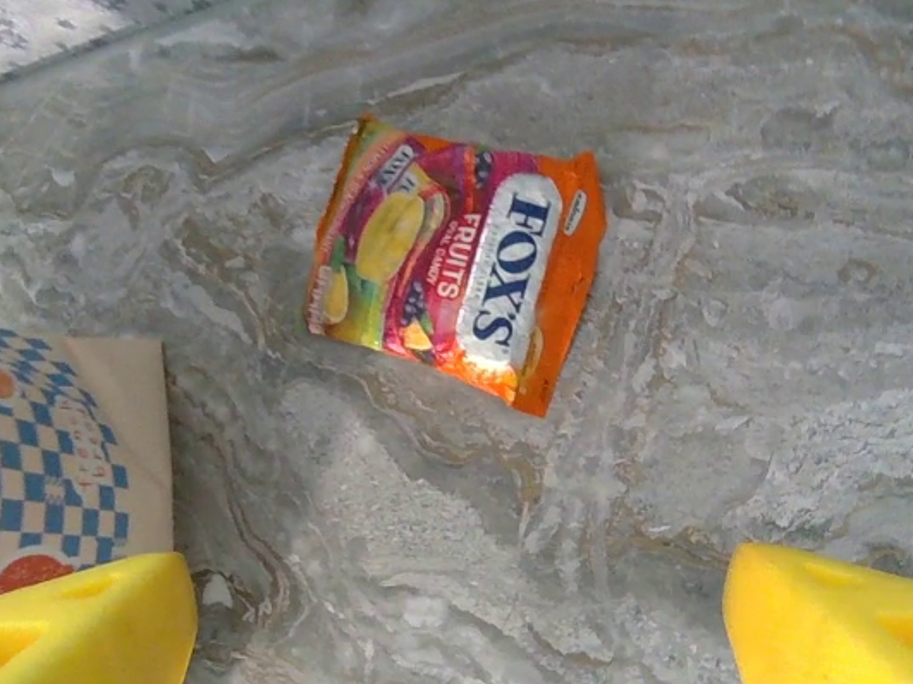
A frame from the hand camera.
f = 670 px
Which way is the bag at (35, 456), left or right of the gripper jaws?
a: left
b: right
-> a
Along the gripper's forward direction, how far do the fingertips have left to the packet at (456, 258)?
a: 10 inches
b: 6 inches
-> a
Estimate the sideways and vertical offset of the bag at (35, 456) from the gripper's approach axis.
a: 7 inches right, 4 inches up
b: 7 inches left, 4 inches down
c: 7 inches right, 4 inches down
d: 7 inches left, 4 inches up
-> b
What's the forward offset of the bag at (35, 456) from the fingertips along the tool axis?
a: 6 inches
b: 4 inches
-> a
